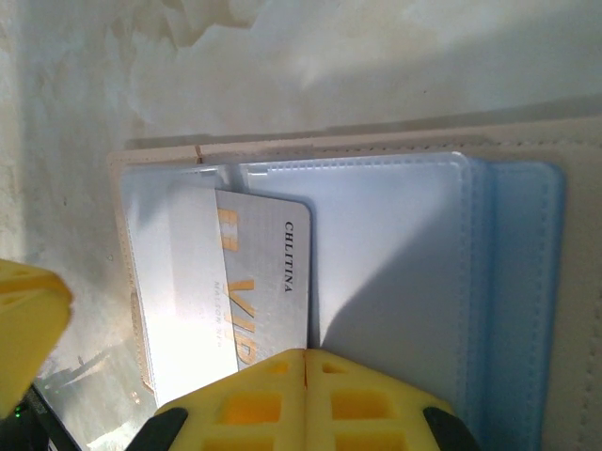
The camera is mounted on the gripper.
Measured from the camera, the closer of the pale card at <259, 272> and the open card holder at <527, 283> is the open card holder.
Of the point at <152, 34> and the point at <228, 22>, the camera is closer to the point at <228, 22>.
The open card holder at <527, 283> and the pale card at <259, 272> are 0.06 m apart.
The distance from the camera to the point at <260, 92> is 0.10 m.
